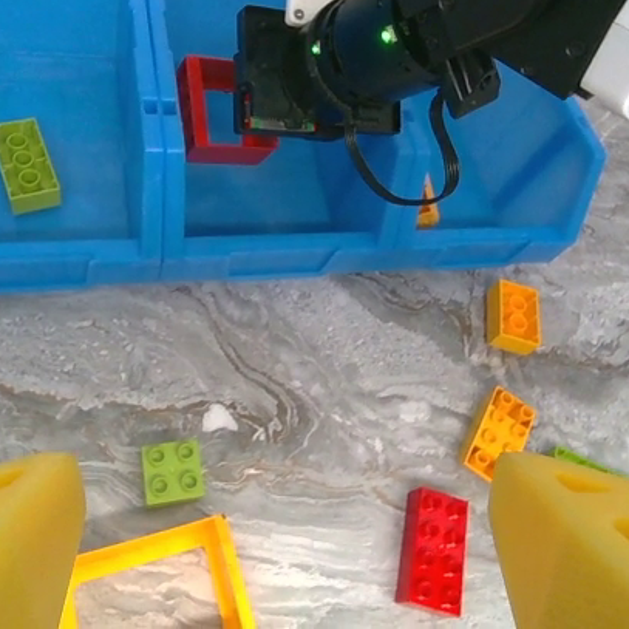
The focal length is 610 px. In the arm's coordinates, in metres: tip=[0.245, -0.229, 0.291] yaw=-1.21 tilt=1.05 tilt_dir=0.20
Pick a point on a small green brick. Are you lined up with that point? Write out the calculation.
Small green brick: pixel (172, 465)
Going straight down, the gripper lands at: (144, 605)
Gap right in the picture ~ 0.006 m
Gap up in the picture ~ 0.067 m
Picture right, in the arm's axes = (cos(yaw), sin(yaw)) = (cos(-1.21), sin(-1.21)) = (0.353, -0.936)
Picture up, in the arm's axes = (-sin(yaw), cos(yaw)) = (0.936, 0.353)
Move = gap right * picture right + gap up * picture up = 0.006 * (0.353, -0.936) + 0.067 * (0.936, 0.353) = (0.065, 0.018) m
New position = tip + move = (0.245, -0.229) + (0.065, 0.018) = (0.310, -0.211) m
Length of the move = sqrt(0.065**2 + 0.018**2) = 0.067 m
Lined up (within 0.02 m)? 0.067 >= 0.02, so no
